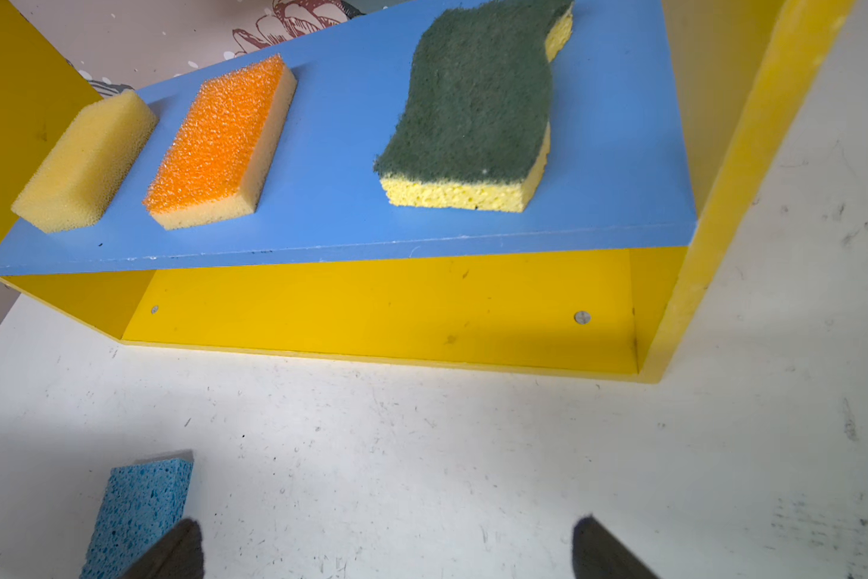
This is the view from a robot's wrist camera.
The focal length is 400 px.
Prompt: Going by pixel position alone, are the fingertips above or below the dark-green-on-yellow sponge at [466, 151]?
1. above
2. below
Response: 2.

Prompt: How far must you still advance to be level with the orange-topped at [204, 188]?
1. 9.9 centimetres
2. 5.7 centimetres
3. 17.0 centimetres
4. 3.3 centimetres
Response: 3.

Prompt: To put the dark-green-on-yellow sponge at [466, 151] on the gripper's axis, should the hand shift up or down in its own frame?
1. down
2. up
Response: 2.

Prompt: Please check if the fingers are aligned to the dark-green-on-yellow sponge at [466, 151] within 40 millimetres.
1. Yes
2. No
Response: 2.

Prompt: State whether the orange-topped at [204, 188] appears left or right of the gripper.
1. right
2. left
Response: 2.

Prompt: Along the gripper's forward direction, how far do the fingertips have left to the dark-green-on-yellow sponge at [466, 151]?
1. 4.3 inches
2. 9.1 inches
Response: 1.

